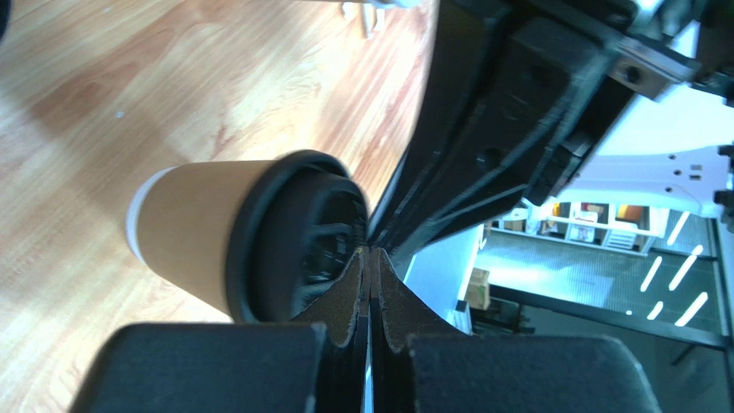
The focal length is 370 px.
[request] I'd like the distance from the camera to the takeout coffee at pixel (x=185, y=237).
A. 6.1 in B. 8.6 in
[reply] A
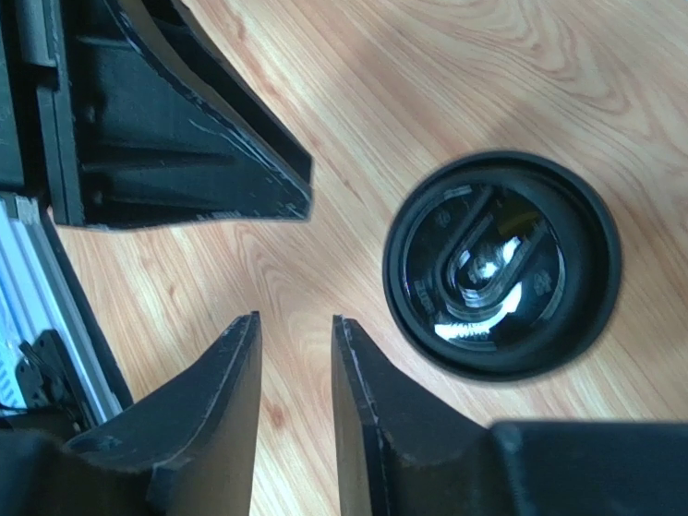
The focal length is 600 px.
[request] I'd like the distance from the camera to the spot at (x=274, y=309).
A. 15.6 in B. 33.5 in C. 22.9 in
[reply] A
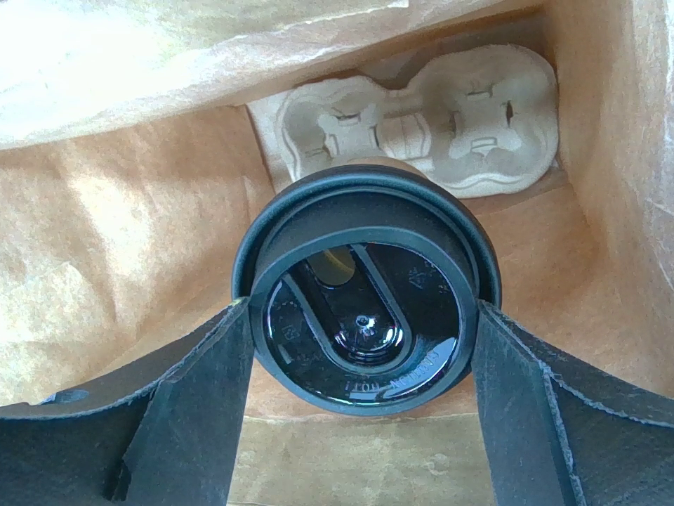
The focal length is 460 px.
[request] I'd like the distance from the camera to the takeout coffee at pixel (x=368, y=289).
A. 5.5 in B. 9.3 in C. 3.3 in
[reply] A
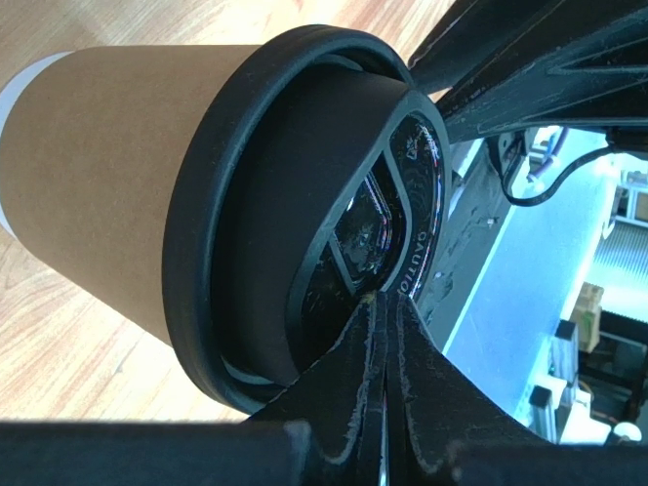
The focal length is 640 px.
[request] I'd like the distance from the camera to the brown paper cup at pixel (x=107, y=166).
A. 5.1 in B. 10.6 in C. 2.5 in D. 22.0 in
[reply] A
